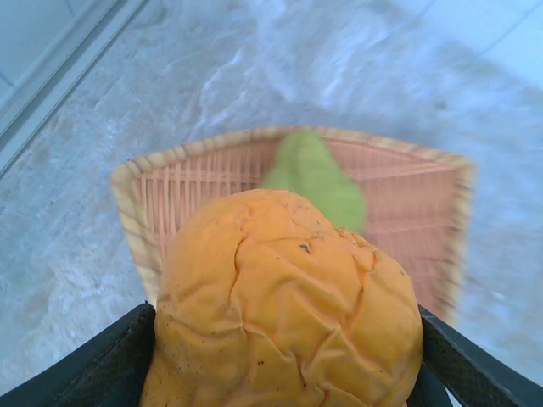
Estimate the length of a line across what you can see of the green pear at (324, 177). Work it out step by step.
Actual size ≈ 7.0 cm
Opposite edges: (275, 152), (366, 199)
Size in pixels = √((366 − 275)² + (199 − 152)²) = 102 px
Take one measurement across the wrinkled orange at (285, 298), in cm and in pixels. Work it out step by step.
Actual size ≈ 6.2 cm
Opposite edges: (158, 298), (416, 298)
Size in pixels = 416 − 158 = 258 px
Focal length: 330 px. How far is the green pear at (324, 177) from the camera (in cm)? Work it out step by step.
Distance = focal length × actual size ÷ size in pixels = 330 × 7.0 ÷ 102 = 22.6 cm
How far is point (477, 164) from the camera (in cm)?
28.1
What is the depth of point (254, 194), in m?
0.095
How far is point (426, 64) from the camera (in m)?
0.297
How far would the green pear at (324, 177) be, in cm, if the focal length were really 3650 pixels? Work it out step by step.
Distance = focal length × actual size ÷ size in pixels = 3650 × 7.0 ÷ 102 = 250.5 cm
